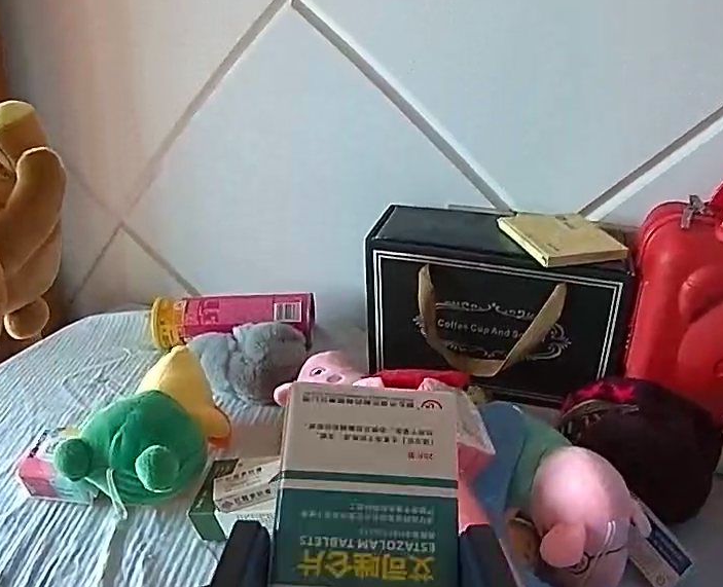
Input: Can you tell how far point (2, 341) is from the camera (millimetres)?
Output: About 956 mm.
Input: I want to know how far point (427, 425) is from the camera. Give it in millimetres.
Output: About 131 mm.
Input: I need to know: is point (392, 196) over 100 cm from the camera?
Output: Nope.
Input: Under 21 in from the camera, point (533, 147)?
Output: Nope.
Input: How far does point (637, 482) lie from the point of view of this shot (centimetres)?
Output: About 51.8 cm.
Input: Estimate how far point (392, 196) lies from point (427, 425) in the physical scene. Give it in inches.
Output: About 26.0 in.
